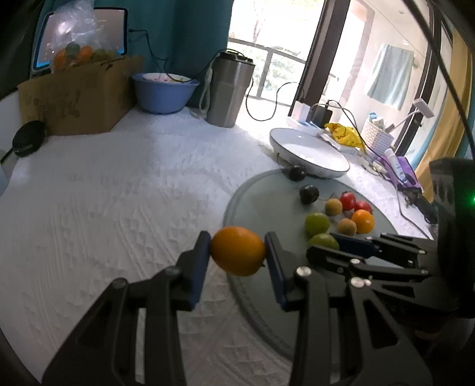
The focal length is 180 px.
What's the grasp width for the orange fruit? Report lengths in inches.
about 1.4 in
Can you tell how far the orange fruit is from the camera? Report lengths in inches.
about 4.0 in
